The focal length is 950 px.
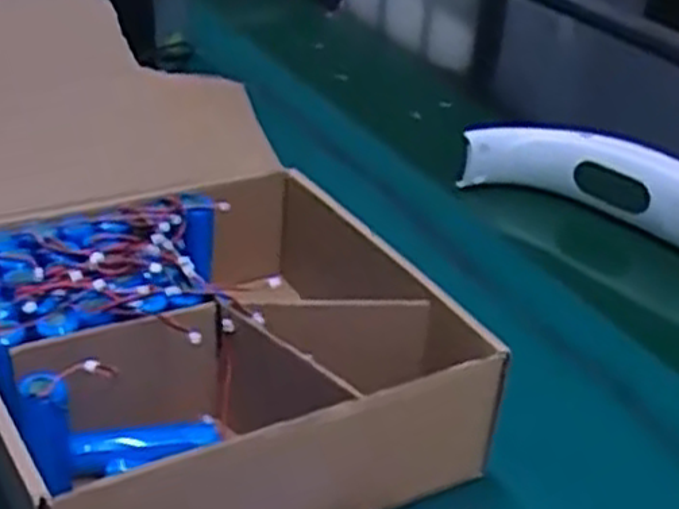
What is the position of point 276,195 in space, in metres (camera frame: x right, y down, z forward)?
(-0.036, -0.033, 0.527)

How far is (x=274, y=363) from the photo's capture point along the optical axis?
43.3 centimetres

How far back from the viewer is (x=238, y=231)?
0.536 m

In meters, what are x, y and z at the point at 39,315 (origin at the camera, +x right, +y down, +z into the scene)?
(-0.129, 0.026, 0.399)

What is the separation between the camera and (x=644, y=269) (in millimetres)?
677

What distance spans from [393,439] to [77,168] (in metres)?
0.260

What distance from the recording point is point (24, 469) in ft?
1.045

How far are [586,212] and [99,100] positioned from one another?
0.358 meters

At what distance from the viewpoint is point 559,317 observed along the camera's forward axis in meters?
0.594

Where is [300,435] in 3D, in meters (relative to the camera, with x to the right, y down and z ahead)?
(-0.015, 0.067, 0.347)

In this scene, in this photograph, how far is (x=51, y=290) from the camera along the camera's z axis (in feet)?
1.345

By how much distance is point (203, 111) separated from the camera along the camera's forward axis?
552 mm

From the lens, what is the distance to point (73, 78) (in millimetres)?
494

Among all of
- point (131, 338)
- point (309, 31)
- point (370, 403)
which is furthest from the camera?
point (309, 31)

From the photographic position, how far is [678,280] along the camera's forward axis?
26.22 inches

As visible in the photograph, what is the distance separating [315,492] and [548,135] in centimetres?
38.5

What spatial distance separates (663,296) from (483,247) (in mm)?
128

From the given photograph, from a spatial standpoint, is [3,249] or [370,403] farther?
[3,249]

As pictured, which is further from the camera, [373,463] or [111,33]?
[111,33]

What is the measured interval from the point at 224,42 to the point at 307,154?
0.785ft

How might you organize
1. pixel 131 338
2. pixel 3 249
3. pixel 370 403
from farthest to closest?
pixel 3 249
pixel 131 338
pixel 370 403

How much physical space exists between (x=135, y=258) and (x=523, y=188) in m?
0.352
